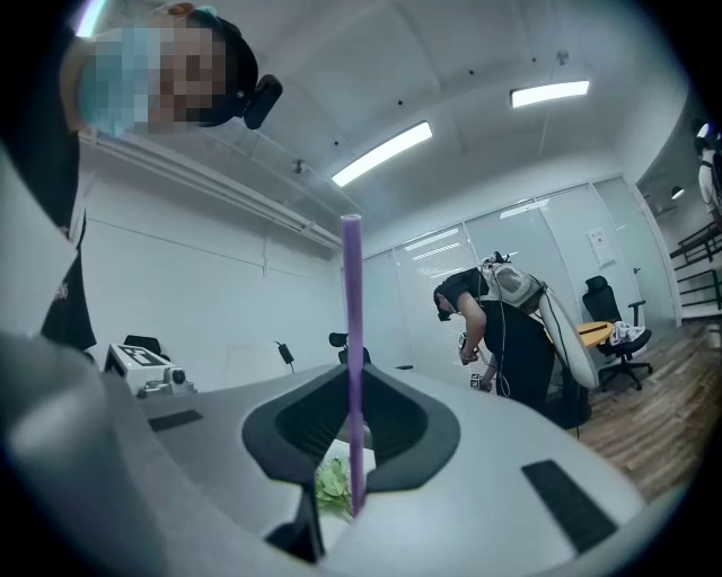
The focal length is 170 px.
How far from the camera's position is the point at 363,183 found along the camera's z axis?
2782 mm

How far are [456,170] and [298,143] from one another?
2.501 m

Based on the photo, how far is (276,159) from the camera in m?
2.112

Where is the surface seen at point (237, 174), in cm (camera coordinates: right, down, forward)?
(-193.4, -172.7, 200.0)

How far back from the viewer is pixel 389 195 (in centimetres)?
288.5

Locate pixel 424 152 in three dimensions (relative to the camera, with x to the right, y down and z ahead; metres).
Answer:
(1.011, -2.159, 2.258)

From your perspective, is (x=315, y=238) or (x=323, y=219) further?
(x=323, y=219)

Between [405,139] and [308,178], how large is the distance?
1.824m

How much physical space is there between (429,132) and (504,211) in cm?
144.8

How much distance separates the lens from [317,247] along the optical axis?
10.678 feet

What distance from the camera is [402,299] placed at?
2.446 m

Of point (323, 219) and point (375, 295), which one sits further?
point (323, 219)

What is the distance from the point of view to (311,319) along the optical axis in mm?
2629

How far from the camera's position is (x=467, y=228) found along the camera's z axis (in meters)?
2.070

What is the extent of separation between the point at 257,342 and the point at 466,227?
312.7 centimetres

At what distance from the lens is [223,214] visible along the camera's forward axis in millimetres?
1861

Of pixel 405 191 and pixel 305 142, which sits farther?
pixel 405 191
